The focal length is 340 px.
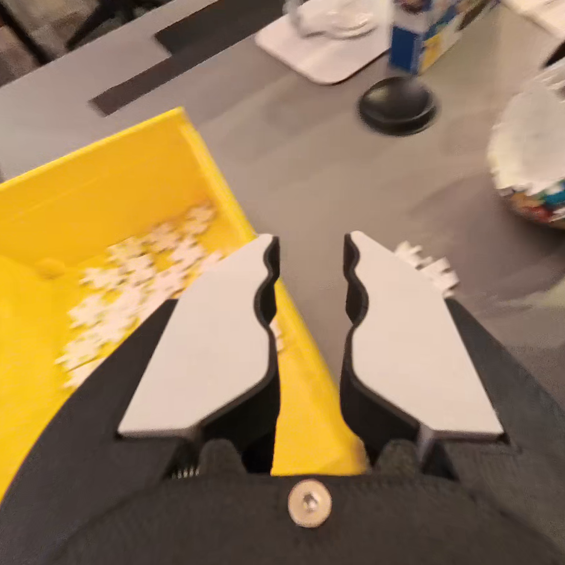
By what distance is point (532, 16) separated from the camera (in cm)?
39.7

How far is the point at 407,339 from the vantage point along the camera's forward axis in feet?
0.259

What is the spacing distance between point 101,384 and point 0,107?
62.6cm

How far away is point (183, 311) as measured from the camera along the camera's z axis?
92 mm

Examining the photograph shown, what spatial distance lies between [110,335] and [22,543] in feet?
0.966

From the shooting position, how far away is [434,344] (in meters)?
0.077

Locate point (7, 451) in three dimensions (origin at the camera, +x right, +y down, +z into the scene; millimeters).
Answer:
(-174, 107, 243)

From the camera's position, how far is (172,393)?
0.072m

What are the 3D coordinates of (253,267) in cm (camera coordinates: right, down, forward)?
(-0.8, -0.5, 10.6)

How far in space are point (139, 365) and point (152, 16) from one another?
2.198 feet

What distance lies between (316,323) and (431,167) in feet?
0.660

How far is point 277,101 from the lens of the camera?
419mm

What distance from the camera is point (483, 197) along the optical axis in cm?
31.2

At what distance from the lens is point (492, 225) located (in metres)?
0.299

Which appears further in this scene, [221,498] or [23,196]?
[23,196]

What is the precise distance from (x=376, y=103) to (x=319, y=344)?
10.90 inches

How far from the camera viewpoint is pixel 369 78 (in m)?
0.406

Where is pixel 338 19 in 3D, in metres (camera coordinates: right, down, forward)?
(0.077, -0.361, 0.448)
